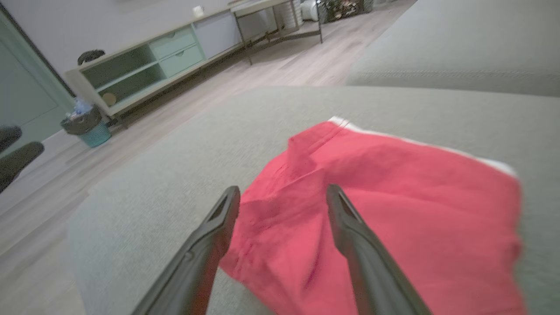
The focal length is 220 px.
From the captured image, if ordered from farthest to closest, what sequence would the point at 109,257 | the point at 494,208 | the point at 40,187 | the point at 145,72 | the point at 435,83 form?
the point at 145,72
the point at 40,187
the point at 435,83
the point at 109,257
the point at 494,208

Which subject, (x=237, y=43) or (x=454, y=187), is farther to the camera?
(x=237, y=43)

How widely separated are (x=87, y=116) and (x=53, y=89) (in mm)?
1294

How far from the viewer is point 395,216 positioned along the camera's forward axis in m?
0.117

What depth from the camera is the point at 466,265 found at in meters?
0.091

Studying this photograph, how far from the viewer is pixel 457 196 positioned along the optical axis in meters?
0.117

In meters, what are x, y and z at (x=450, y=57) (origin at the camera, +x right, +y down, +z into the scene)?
(0.332, -0.231, 0.409)

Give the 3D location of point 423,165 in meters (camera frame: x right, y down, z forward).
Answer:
(0.090, -0.006, 0.135)

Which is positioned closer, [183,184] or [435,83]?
[183,184]

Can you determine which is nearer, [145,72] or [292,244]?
[292,244]

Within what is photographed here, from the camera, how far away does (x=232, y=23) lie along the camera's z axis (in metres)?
2.197

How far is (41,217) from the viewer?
1.087 m

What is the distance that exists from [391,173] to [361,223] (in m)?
0.075

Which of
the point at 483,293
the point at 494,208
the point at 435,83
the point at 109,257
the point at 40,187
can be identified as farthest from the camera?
the point at 40,187

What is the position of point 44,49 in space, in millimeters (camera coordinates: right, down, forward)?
(-1625, -866, 1380)

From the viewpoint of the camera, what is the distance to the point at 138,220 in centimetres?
26.3

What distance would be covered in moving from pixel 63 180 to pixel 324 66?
1.922 meters

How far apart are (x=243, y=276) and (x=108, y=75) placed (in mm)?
2130

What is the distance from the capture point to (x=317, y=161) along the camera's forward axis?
15.3 cm

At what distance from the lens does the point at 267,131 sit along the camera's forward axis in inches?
12.36

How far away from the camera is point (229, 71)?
7.179 feet

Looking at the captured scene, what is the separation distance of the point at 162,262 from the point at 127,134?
5.912ft

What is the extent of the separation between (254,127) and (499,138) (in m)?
0.285
